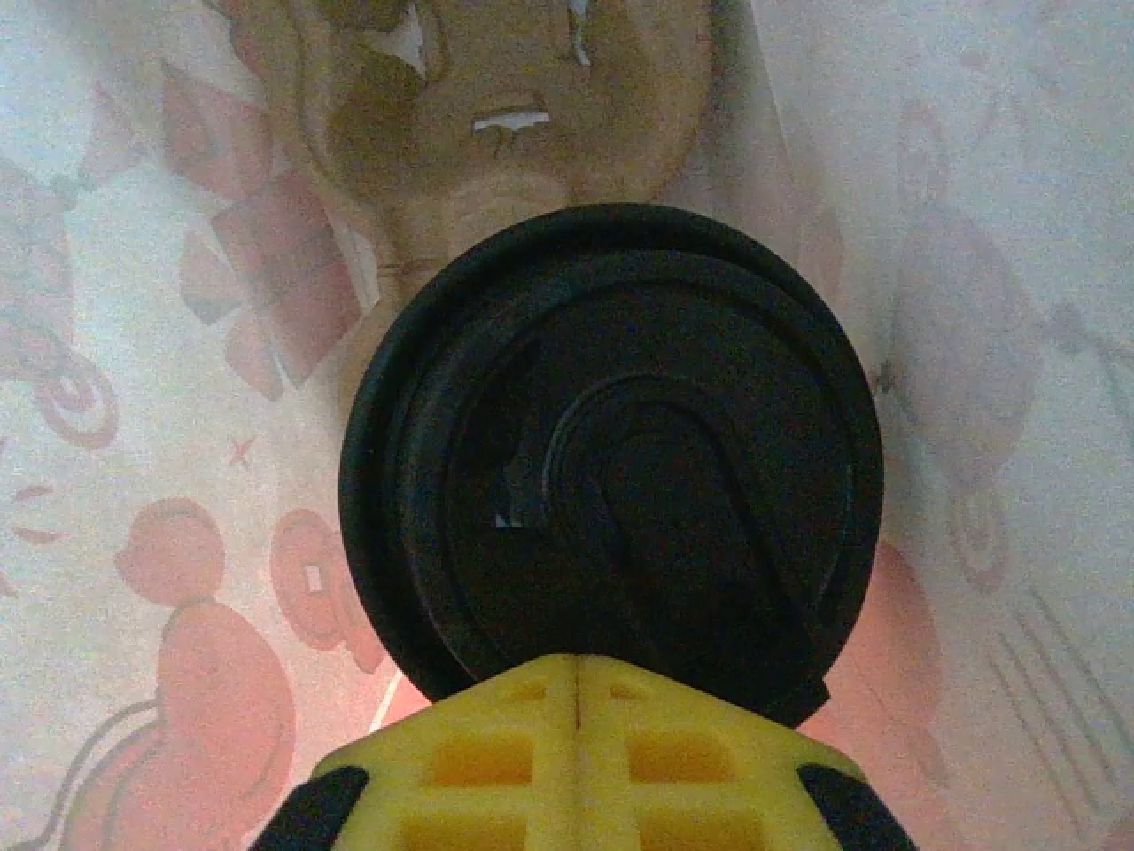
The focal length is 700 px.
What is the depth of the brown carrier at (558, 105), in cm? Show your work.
Actual size ≈ 9.9 cm
Edges: (317, 187), (712, 54)
Apparent size = √((712 - 317)² + (187 - 54)²) = 417 px
Depth = focal length × actual size / apparent size = 700 × 9.9 / 417 = 16.6 cm
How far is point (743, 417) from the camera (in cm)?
9.5
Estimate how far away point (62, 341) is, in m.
0.112
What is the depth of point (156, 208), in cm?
13.5
